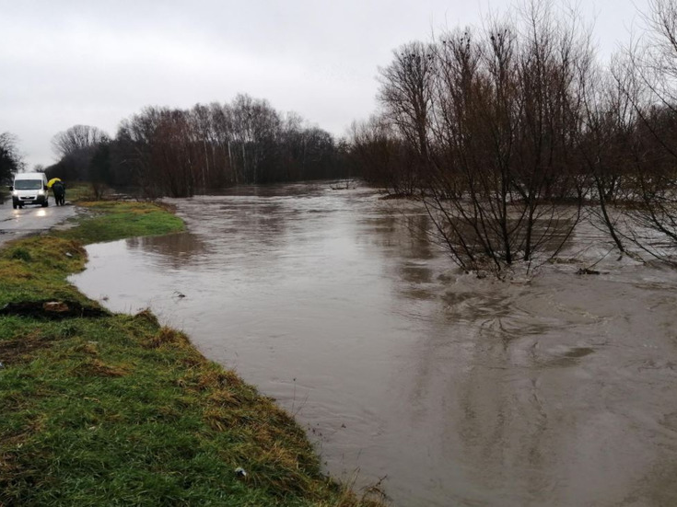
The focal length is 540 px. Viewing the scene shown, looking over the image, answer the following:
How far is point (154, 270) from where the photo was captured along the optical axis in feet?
48.8

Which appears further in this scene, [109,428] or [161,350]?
[161,350]

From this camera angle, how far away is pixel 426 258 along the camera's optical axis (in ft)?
53.0

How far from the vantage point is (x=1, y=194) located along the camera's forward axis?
54.5m

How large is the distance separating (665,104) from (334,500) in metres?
9.72

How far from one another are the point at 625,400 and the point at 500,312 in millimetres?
3836

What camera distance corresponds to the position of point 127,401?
5080mm

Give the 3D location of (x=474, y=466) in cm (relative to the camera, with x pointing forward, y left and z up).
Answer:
(510, -128, -201)

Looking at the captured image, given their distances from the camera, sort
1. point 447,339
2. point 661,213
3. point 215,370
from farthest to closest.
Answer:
point 661,213
point 447,339
point 215,370

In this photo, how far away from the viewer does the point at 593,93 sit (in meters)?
17.7

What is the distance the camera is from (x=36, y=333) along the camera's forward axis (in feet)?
23.7

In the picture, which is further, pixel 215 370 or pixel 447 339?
pixel 447 339

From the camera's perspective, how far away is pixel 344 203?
140 ft

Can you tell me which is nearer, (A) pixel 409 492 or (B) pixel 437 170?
(A) pixel 409 492

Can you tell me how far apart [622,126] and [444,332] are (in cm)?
895

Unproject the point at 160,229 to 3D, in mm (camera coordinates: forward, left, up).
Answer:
(23902, 7976, 1074)

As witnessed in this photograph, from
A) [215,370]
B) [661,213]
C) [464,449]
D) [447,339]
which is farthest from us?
[661,213]

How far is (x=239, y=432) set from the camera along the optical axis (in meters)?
5.03

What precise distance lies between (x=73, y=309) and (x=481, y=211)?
8.86m

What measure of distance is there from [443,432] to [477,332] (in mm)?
3514

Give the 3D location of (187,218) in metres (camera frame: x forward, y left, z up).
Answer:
(31.25, 8.85, 2.05)

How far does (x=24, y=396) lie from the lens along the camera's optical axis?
484cm

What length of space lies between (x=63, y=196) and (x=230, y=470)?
38.9 meters
